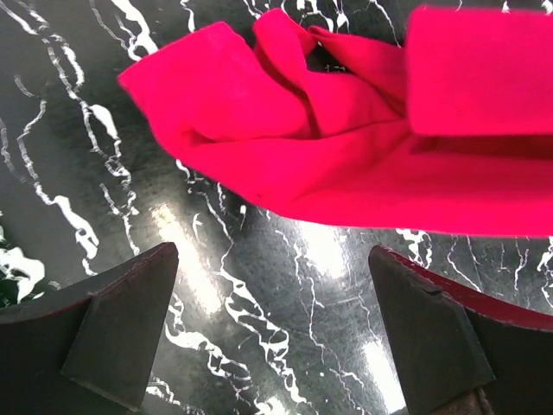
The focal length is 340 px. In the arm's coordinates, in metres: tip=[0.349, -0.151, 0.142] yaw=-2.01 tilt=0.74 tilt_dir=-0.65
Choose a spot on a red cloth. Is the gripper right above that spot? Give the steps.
Red cloth: pixel (315, 146)
Where the gripper would land: (246, 211)
Gap right in the image: about 0.045 m
Gap up in the image: about 0.051 m
Image right, in the arm's axes = (cos(yaw), sin(yaw)) = (cos(-2.01), sin(-2.01)) = (-0.425, -0.905)
Image up, in the arm's axes = (-sin(yaw), cos(yaw)) = (0.905, -0.425)
Move = gap right * image right + gap up * image up = 0.045 * (-0.425, -0.905) + 0.051 * (0.905, -0.425) = (0.027, -0.062) m
Goal = tip + move = (0.349, -0.151) + (0.027, -0.062) = (0.376, -0.213) m
Distance to move = sqrt(0.027^2 + (-0.062)^2) = 0.068 m
Lined up (within 0.02 m)? 0.068 >= 0.02, so no
